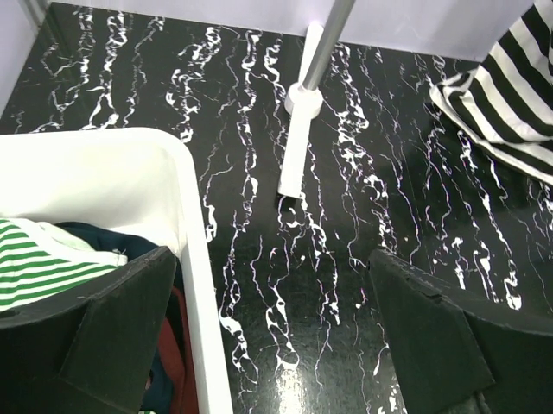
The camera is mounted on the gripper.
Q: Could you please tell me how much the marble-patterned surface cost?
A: Sorry, I can't tell from a photo.
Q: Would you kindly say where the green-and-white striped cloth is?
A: Inside the white bin
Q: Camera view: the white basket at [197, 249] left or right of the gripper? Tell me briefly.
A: My answer: left.
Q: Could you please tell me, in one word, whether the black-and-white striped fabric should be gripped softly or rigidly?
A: Softly
